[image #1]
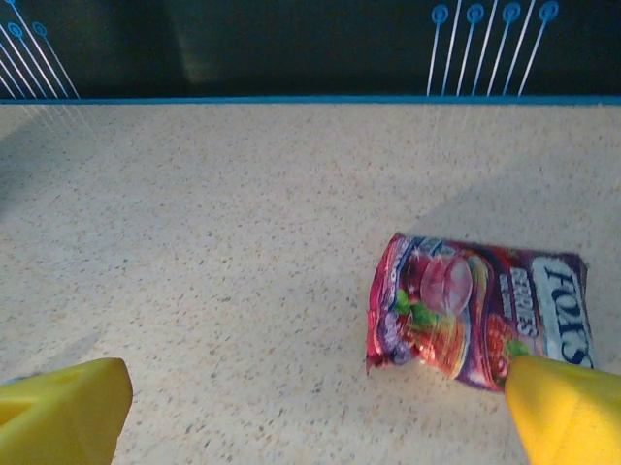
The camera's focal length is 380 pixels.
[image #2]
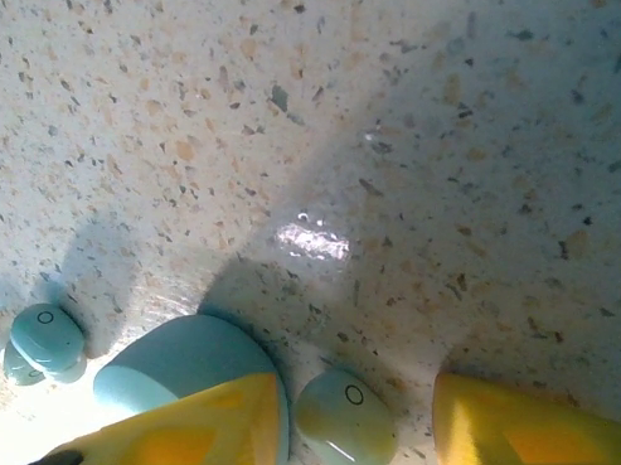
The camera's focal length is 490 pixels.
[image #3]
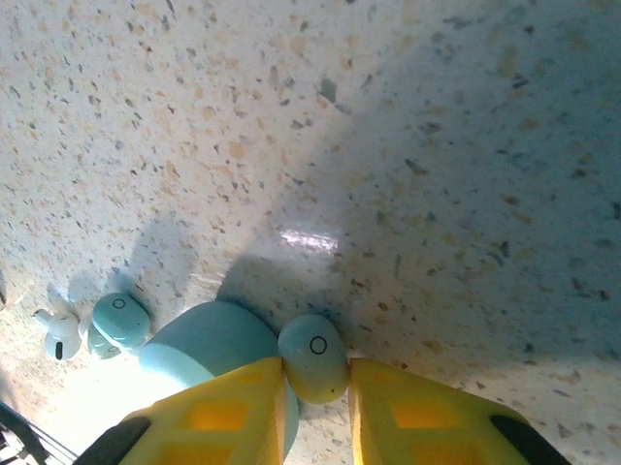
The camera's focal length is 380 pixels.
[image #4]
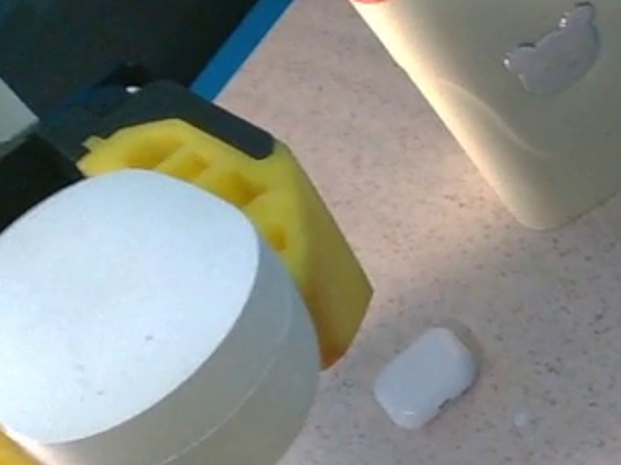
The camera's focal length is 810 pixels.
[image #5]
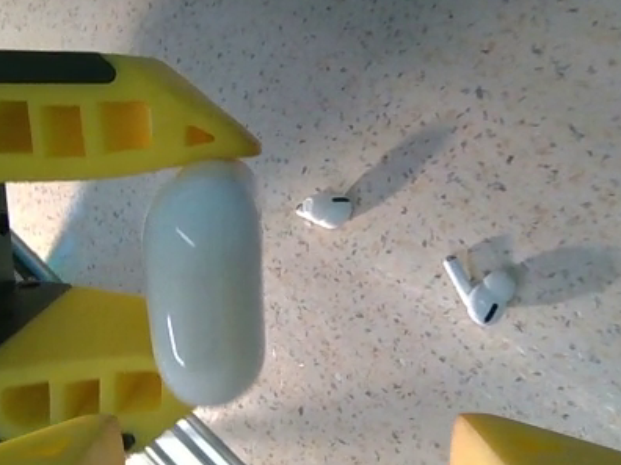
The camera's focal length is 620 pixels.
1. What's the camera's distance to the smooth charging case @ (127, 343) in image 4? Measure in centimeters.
9.6 centimeters
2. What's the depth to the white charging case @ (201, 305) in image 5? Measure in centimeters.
10.8 centimeters
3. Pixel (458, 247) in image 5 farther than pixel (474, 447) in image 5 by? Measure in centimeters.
18.2 centimeters
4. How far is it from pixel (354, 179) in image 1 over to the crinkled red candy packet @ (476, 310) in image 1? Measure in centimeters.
19.2 centimeters
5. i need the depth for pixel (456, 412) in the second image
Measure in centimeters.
7.5 centimeters
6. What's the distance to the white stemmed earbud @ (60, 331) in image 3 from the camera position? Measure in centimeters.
17.4 centimeters
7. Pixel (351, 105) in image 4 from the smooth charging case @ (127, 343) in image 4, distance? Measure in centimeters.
57.5 centimeters
